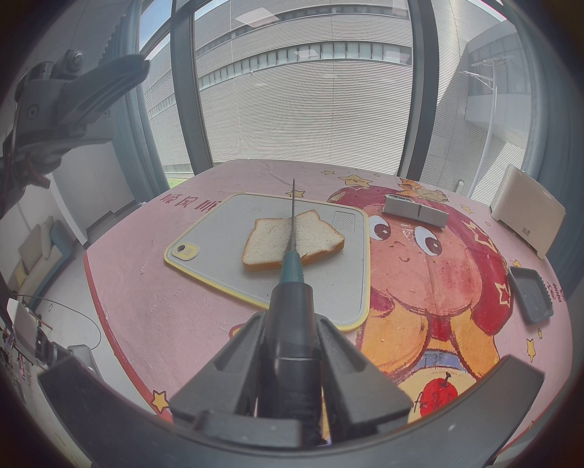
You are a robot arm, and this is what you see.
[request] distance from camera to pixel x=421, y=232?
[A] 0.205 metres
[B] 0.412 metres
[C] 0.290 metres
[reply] A
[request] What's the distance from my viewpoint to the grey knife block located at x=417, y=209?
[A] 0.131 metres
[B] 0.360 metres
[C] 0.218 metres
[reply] C
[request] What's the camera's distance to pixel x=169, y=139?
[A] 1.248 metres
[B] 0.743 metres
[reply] A
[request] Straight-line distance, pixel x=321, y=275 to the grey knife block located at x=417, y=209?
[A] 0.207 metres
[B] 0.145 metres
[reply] A
